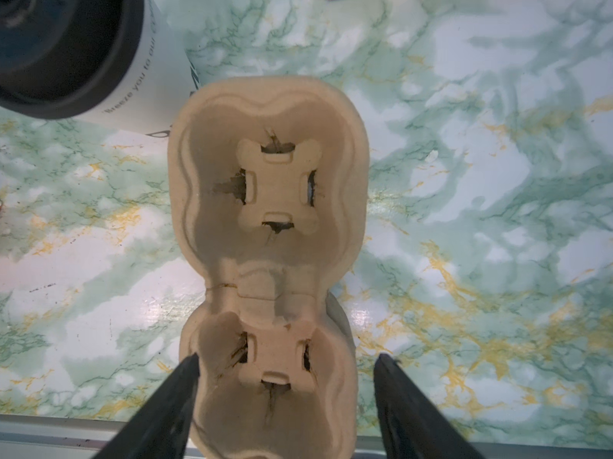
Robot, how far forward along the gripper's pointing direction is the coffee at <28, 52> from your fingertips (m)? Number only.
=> 0.050
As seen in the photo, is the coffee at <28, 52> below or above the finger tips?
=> Above.
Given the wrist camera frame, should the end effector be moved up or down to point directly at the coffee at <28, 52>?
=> up
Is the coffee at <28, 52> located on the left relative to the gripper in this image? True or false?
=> True.
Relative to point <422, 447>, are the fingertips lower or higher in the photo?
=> Higher.
